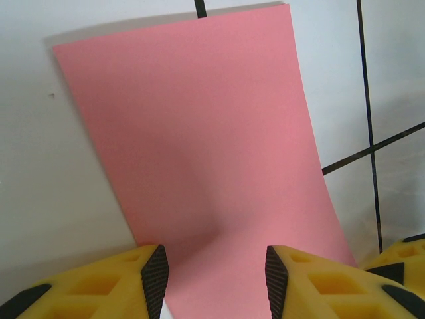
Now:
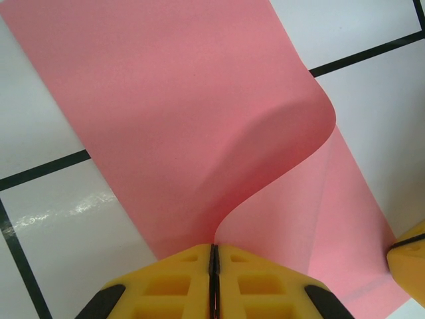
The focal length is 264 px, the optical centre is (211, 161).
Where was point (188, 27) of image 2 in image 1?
[207, 136]
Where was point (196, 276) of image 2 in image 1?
on the gripper
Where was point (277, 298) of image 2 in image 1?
on the gripper
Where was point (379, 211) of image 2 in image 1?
hidden
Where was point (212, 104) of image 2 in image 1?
[220, 215]
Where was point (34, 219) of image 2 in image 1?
out of view
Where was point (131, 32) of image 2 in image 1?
[150, 138]
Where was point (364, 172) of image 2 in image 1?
hidden
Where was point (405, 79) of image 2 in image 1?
[357, 185]
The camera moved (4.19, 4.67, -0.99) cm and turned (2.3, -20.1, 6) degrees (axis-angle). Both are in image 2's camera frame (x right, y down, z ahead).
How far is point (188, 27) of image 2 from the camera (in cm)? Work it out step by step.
Match in image 1: (207, 136)
Lens distortion: small
Corrected for the turn = (207, 136) rotated by (-2.3, 20.1, -6) degrees = (301, 141)
Shift in y = 141 − 27 = 114 px
Pixels from centre = 141 − 161 = -20 px
Depth = (focal length × move down − pixels from centre × move ahead) / shift = (264 × 4.67 − (-20) × (-0.99)) / 114 = (1232.88 − 19.8) / 114 = 1213.08 / 114 = 10.6 cm
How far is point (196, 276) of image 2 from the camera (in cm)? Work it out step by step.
Match in image 1: it moves with the camera, so can't triangulate
Depth by eye ≈ 6.8 cm
